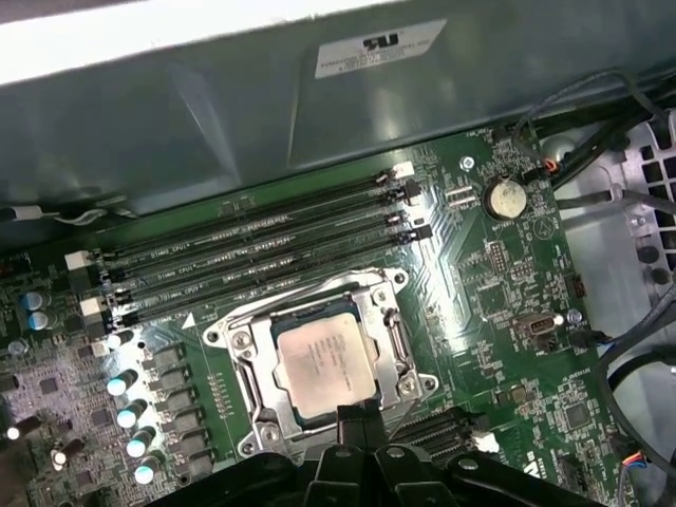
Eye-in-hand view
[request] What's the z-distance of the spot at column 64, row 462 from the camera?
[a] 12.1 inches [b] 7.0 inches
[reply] [b] 7.0 inches
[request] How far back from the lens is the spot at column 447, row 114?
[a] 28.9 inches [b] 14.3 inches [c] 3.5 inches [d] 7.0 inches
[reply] [d] 7.0 inches
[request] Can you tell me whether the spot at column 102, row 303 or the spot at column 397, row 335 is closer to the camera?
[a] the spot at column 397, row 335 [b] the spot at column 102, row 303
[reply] [b] the spot at column 102, row 303
